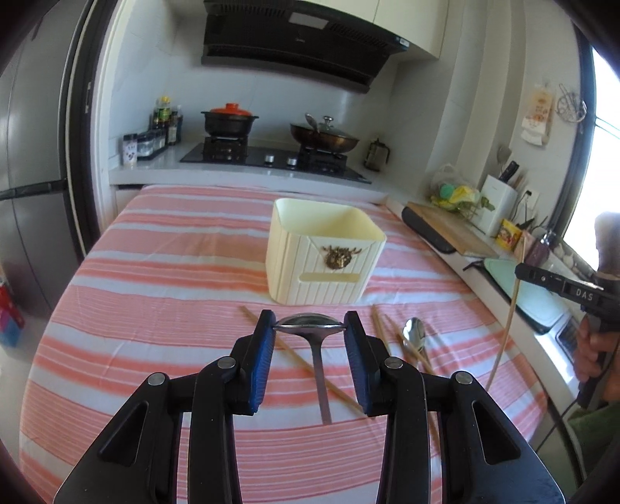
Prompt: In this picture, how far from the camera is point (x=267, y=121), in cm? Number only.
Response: 110.8

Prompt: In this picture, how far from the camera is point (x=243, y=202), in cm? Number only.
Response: 62.9

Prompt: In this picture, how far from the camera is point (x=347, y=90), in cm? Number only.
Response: 108.2

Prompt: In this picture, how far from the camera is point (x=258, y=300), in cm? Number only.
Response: 35.2

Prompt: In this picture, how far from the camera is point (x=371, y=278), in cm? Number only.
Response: 46.1

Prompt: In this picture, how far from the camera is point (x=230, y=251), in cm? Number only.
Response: 43.5

